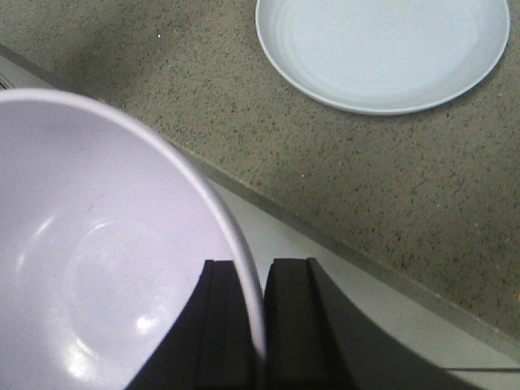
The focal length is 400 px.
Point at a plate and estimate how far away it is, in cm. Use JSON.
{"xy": [382, 45], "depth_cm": 39.2}
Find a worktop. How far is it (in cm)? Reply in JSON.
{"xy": [390, 179], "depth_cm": 33.6}
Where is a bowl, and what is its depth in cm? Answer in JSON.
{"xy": [90, 260], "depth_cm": 15.4}
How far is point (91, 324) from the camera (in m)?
0.152
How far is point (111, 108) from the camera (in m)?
0.099
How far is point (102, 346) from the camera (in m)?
0.150
